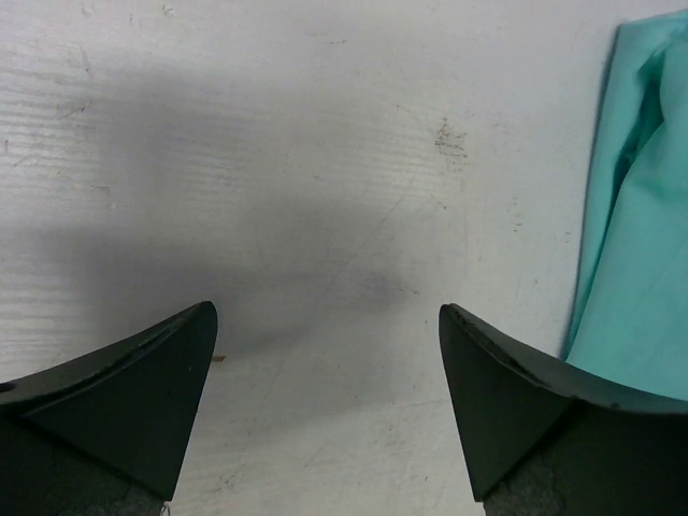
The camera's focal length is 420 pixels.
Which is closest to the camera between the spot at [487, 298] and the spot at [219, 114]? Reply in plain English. Between the spot at [487, 298] and the spot at [219, 114], the lens is nearest to the spot at [219, 114].
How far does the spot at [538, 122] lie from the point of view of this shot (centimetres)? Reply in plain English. The z-distance from the camera to the spot at [538, 122] is 19.4 cm.
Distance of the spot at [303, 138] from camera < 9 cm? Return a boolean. false
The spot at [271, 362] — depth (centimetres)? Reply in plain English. Looking through the camera, the spot at [271, 362] is about 16.8 cm away.
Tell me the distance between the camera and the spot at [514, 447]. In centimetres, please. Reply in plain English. From the look of it, the spot at [514, 447] is 8.5 cm from the camera.
